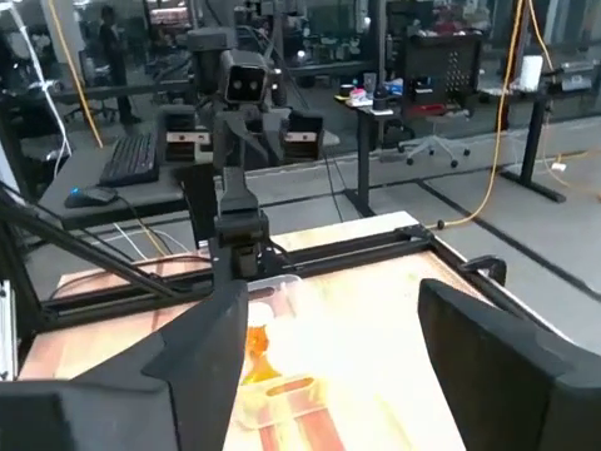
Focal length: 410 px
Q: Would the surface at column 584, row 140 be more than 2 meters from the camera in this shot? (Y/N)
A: Y.
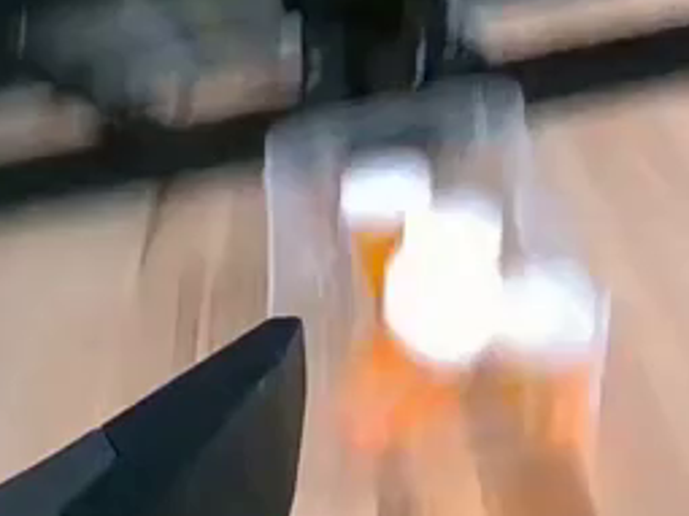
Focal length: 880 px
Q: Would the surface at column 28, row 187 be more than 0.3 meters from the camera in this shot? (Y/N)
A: Y.
